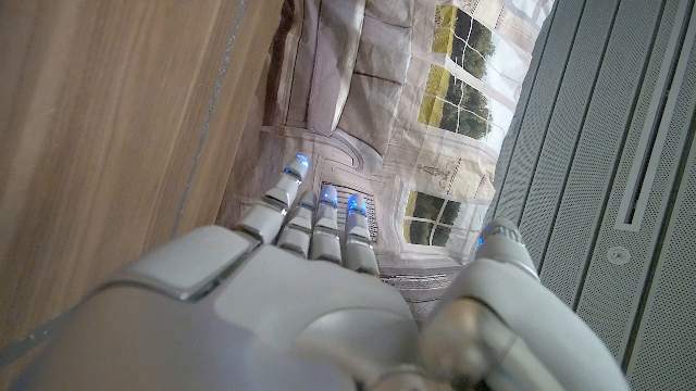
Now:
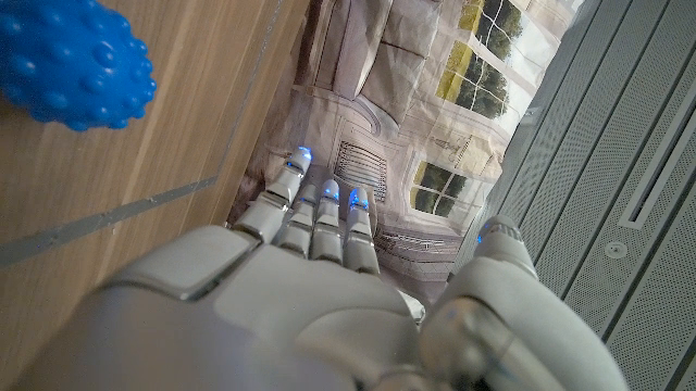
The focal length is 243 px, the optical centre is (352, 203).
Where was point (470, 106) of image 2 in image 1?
[455, 129]
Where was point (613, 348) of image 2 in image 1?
[639, 364]
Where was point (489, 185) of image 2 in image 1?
[484, 207]
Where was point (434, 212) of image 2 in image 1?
[431, 243]
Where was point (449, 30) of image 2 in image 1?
[423, 55]
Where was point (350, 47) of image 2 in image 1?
[321, 81]
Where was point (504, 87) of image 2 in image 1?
[485, 105]
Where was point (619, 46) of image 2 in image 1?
[578, 56]
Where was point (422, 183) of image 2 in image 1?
[414, 213]
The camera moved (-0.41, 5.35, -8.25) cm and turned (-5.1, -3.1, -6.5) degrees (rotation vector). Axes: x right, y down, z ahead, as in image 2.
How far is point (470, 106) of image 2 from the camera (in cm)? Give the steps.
Match in image 1: (455, 129)
Lens distortion: small, but non-square pixels can throw off triangulation
Estimated depth ≈ 75.7 cm
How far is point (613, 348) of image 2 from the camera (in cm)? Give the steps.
Match in image 1: (639, 364)
Lens distortion: small, but non-square pixels can throw off triangulation
Estimated depth ≈ 97.4 cm
